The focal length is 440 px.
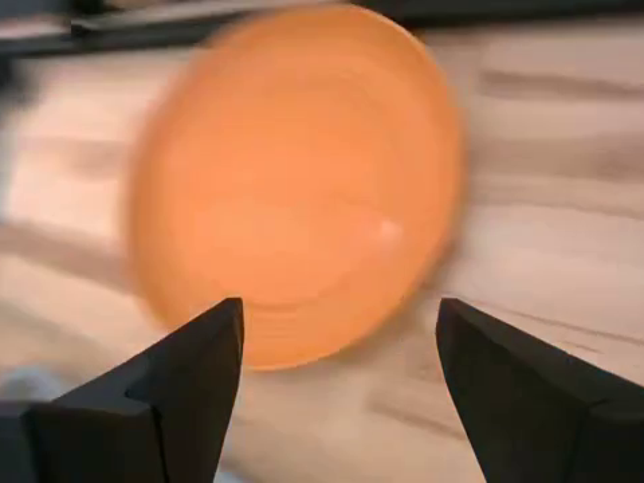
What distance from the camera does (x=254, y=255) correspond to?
30.5 centimetres

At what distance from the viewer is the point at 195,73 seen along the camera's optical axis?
13.26 inches

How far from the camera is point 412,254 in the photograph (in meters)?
0.249

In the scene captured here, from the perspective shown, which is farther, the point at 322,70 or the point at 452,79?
the point at 322,70

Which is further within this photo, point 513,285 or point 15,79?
point 15,79

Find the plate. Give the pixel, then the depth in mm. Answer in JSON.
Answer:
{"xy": [297, 181], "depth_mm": 304}

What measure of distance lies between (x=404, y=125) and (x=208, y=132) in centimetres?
15.7

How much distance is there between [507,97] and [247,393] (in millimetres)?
244

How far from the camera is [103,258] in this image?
367 millimetres

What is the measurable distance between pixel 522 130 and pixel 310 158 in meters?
0.133

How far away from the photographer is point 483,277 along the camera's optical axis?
9.54 inches

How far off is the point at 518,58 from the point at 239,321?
0.808 feet

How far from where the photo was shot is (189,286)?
311 millimetres

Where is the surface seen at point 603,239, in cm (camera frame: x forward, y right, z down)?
(22.4, 14.1, -0.1)

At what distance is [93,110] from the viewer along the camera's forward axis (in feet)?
1.375

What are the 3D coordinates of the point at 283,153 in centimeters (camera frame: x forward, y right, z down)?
(31.4, -2.8, -6.3)

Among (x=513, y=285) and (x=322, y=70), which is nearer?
(x=513, y=285)

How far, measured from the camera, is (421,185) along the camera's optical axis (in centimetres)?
25.7
